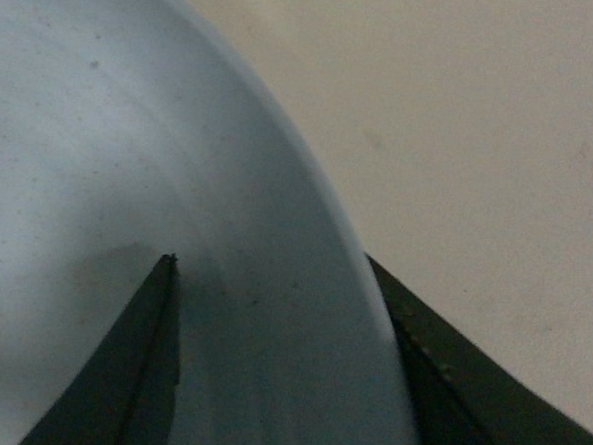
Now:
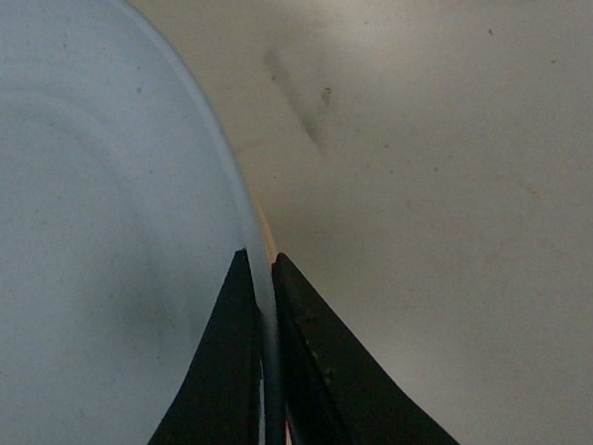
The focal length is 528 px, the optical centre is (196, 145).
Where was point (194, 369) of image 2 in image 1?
on the gripper
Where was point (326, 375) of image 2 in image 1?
on the gripper
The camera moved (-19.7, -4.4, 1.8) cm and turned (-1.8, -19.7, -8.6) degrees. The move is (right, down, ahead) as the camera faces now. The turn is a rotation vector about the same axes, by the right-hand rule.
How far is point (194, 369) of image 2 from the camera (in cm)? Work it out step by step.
Match in image 1: it moves with the camera, so can't triangulate
Depth by eye: about 7.1 cm
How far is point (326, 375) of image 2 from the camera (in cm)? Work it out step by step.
Match in image 1: it moves with the camera, so can't triangulate
Depth by eye: about 6.8 cm
